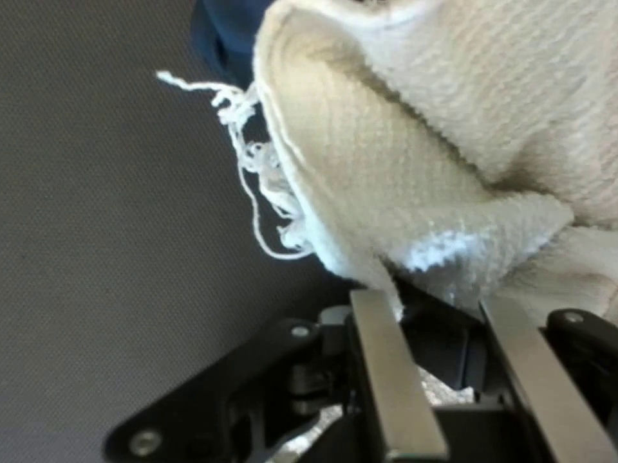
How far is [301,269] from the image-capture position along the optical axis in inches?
7.82

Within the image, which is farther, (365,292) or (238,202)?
(238,202)

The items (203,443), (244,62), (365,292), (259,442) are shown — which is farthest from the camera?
(244,62)

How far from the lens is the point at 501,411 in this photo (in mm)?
94

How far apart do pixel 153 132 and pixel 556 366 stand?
0.153 meters

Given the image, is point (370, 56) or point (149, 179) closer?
point (370, 56)

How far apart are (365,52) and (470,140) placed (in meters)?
0.041

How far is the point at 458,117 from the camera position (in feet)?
0.456

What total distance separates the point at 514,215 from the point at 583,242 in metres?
0.028

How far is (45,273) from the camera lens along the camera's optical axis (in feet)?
0.627

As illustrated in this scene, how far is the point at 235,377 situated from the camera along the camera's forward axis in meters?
0.096

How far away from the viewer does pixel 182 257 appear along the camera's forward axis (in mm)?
194

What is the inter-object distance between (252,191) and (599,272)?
0.123 m

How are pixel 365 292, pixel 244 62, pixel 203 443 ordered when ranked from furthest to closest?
pixel 244 62, pixel 365 292, pixel 203 443

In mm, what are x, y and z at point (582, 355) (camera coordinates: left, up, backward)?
(-65, -30, -115)

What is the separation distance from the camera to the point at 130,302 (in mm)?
197

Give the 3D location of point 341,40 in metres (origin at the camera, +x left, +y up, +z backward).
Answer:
(-0.009, 0.053, -0.131)

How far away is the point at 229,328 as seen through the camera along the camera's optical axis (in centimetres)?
20.3

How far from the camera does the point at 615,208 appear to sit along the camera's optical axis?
0.148 m

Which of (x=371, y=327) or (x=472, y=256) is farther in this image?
(x=472, y=256)

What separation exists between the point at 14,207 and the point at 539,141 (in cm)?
19.0

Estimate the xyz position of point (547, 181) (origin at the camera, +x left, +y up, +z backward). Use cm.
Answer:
(-7.3, 1.6, -14.8)

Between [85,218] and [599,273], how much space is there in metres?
0.184
